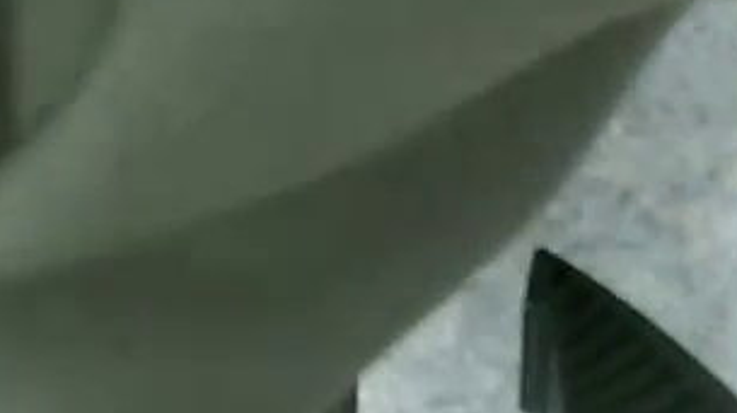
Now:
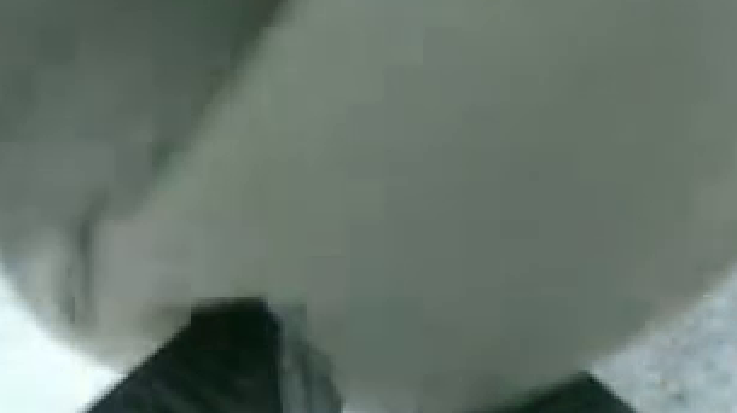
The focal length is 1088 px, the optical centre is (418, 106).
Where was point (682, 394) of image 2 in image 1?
hidden
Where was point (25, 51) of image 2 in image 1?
out of view
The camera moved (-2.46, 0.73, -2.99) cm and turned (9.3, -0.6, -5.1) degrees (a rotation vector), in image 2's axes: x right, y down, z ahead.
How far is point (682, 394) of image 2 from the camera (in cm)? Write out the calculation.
In image 1: hidden, so can't triangulate
Depth ~ 17.5 cm
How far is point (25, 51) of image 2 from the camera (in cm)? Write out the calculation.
In image 1: out of view, so can't triangulate
Depth ~ 12.9 cm
